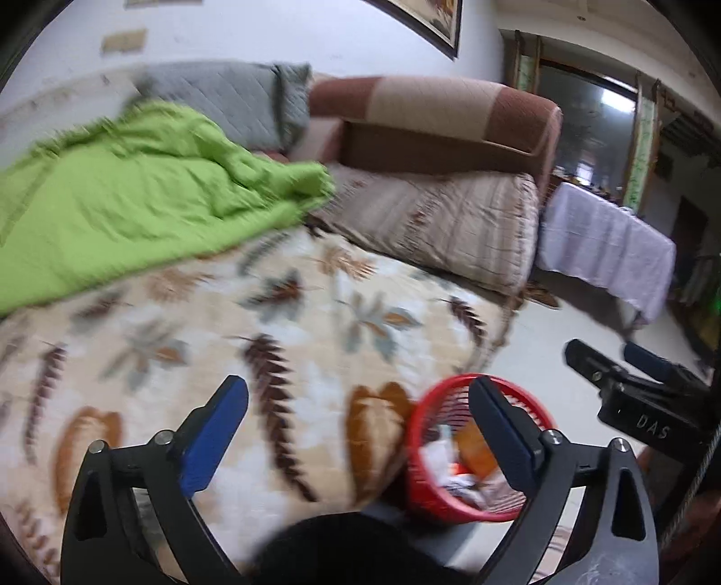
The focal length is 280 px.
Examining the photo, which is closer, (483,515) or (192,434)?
(192,434)

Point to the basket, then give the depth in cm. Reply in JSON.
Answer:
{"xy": [433, 404], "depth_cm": 32.3}

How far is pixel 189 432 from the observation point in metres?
0.07

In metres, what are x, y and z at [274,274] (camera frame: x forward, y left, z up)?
(0.533, 0.168, 0.051)

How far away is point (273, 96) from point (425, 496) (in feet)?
3.84

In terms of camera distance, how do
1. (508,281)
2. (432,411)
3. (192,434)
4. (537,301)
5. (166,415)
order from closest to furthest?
(192,434)
(166,415)
(432,411)
(508,281)
(537,301)

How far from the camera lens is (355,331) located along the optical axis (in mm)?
408

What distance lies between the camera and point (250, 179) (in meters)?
0.66

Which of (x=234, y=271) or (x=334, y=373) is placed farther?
(x=234, y=271)

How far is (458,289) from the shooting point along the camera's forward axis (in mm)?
557

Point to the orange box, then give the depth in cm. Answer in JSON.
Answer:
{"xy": [477, 450], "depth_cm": 32.3}

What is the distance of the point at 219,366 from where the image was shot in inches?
12.38

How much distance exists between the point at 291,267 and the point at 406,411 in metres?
0.38

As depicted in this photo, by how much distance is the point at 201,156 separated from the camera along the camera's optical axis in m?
0.64

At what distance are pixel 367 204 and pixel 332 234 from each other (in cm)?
13.0

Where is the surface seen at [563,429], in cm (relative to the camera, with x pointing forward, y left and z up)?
(72.5, -74.5, -47.3)

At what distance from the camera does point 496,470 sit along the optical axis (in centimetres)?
27.9

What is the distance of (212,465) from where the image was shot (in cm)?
7.2

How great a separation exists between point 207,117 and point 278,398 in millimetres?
878
